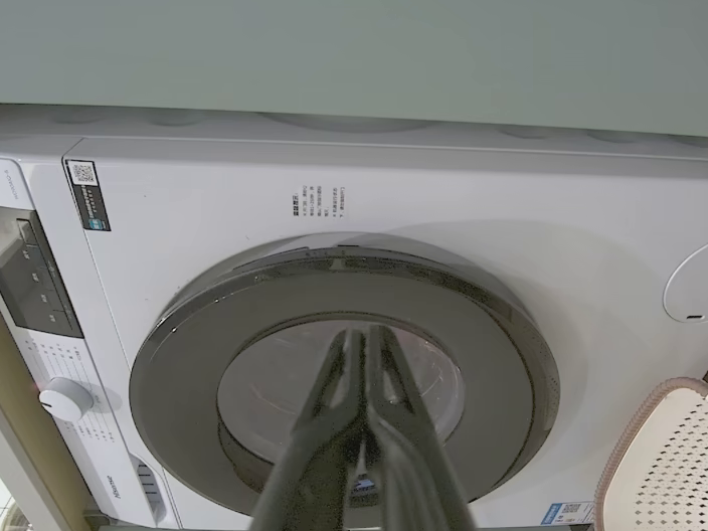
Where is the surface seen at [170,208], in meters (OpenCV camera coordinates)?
(-0.166, -0.051, 0.443)

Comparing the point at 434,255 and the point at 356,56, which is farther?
the point at 434,255

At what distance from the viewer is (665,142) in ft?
1.514

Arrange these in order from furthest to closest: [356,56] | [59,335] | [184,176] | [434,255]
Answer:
[59,335] → [434,255] → [184,176] → [356,56]

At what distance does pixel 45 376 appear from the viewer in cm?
59.2

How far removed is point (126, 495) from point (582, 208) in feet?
2.399

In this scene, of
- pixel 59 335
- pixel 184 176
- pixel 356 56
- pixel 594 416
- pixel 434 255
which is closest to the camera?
pixel 356 56

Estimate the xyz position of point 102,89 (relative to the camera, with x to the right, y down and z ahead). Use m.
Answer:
(-0.201, -0.141, 0.388)

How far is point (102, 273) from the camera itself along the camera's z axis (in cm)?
49.2

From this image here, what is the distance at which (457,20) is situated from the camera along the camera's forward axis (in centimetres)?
36.0

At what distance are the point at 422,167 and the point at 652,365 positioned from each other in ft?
1.278

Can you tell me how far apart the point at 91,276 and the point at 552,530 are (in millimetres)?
795

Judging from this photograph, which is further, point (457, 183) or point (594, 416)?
point (594, 416)

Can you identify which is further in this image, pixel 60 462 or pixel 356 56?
pixel 60 462

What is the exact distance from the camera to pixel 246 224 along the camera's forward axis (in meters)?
0.443

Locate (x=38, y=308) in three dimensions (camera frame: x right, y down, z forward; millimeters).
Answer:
(-341, 46, 527)

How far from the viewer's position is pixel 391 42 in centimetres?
36.7

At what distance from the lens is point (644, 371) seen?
57.9 centimetres

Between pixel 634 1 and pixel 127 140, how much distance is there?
431 mm

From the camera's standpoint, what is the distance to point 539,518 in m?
0.771

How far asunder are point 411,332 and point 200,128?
0.941ft

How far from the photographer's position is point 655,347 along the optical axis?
21.88 inches

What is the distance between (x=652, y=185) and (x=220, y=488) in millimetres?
607
